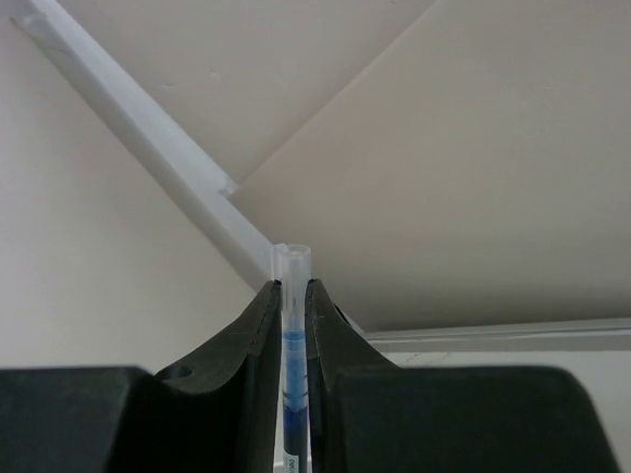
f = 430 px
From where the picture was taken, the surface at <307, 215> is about 20.5 inches away.
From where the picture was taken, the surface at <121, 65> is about 20.7 inches away.
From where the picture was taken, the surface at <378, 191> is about 16.6 inches away.
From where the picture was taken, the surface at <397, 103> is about 13.4 inches away.
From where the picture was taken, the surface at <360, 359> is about 3.2 inches away.
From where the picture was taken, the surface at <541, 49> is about 10.2 inches away.
